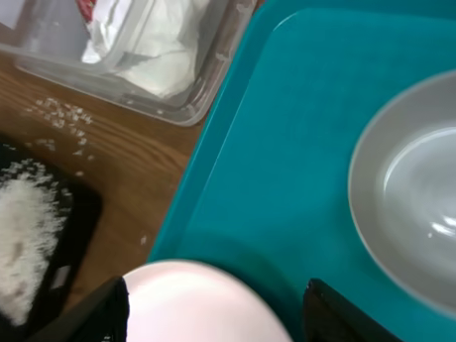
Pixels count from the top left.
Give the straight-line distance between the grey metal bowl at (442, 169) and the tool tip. 174 mm
